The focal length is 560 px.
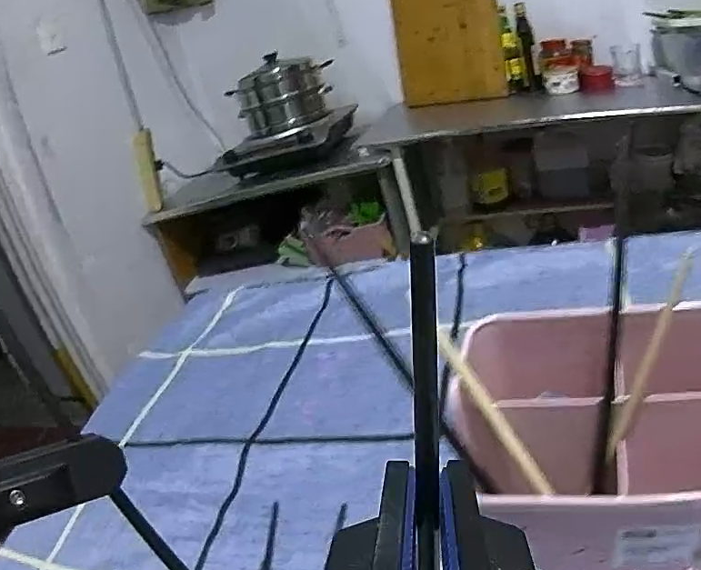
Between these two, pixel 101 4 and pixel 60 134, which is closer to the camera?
pixel 60 134

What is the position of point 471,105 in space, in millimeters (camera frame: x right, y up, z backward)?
(321, 501, -1467)

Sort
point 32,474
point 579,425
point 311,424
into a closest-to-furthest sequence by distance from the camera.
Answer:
point 32,474
point 579,425
point 311,424

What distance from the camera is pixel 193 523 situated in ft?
1.31

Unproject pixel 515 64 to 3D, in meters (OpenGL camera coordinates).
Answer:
(0.449, 0.639, -1.464)

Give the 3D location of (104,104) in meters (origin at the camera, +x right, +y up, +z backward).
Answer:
(-0.689, 0.508, -1.394)

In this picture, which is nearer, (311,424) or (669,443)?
(669,443)

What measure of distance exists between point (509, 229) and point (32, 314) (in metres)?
1.65

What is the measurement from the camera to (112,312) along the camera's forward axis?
1411 mm

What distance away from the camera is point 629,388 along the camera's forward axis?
237mm

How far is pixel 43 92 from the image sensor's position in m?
1.21

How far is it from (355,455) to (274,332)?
246mm

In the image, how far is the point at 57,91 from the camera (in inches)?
49.08

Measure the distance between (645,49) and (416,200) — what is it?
2.725 feet

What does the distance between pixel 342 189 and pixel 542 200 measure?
0.58 metres

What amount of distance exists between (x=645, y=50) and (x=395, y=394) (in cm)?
144.3

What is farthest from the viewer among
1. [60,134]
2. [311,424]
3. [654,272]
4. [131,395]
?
[60,134]

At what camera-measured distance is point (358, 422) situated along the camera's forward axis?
44.8cm

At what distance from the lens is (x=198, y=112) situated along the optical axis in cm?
178.3

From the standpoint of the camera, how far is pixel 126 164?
1463 mm

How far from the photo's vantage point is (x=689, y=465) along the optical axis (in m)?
0.22

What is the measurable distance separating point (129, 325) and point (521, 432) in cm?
140.5

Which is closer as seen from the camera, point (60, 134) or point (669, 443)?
point (669, 443)
